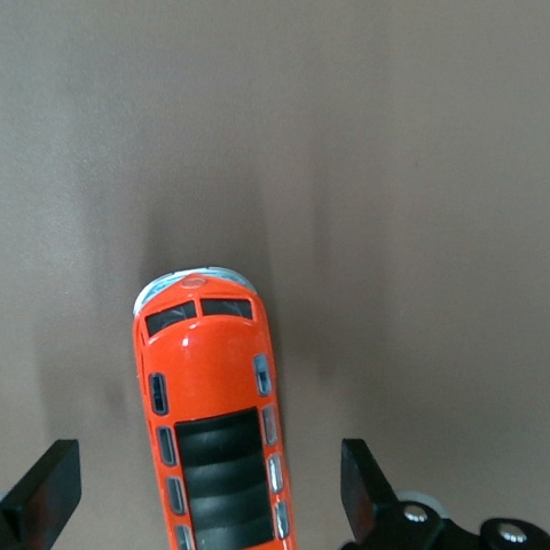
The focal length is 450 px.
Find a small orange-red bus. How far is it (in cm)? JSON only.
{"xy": [206, 372], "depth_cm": 14.2}
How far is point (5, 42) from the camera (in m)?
0.17
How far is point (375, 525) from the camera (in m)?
0.11
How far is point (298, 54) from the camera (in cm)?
18.3
